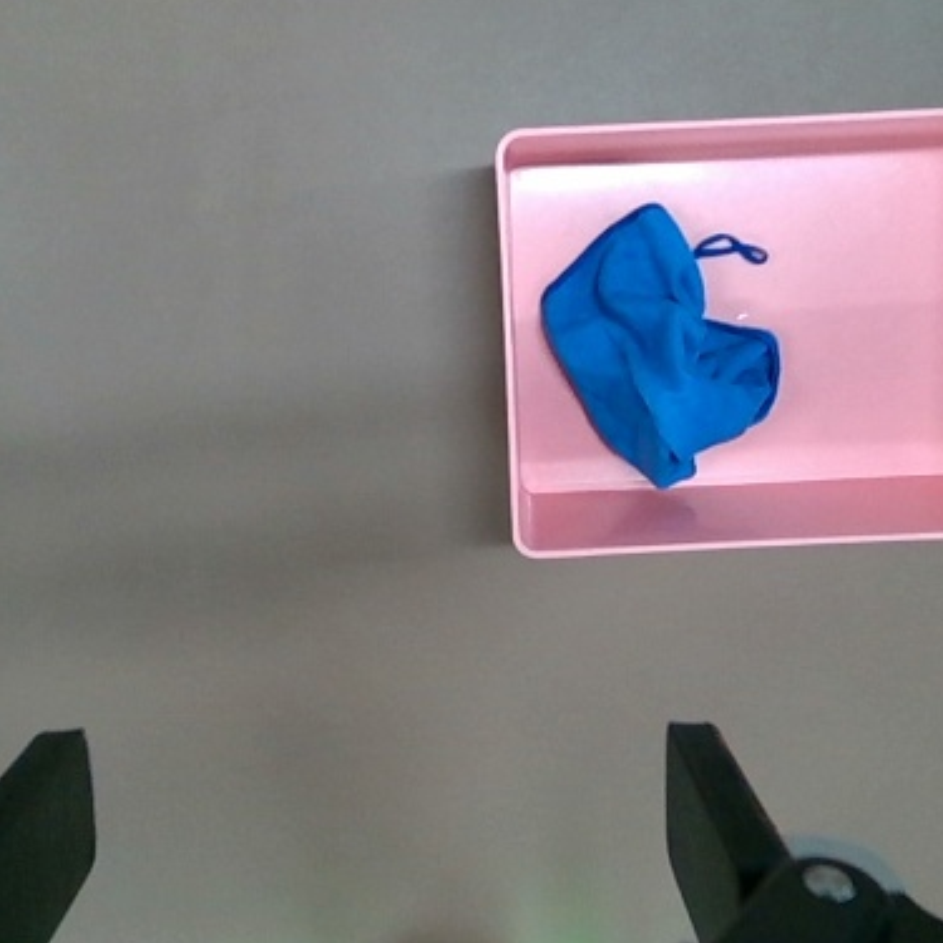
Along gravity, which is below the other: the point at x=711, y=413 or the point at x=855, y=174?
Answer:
the point at x=855, y=174
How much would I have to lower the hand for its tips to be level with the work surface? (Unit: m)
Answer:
0.486 m
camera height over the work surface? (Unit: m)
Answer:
0.637 m
